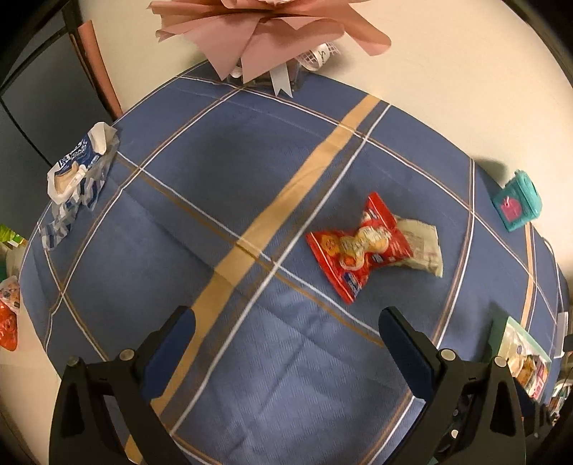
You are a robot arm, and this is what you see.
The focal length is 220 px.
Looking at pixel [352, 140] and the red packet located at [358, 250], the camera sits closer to the red packet located at [358, 250].
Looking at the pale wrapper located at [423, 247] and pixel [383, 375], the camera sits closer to pixel [383, 375].
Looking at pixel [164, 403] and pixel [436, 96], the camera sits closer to pixel [164, 403].
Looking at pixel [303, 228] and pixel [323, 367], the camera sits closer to pixel [323, 367].
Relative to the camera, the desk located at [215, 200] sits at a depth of 226 mm.
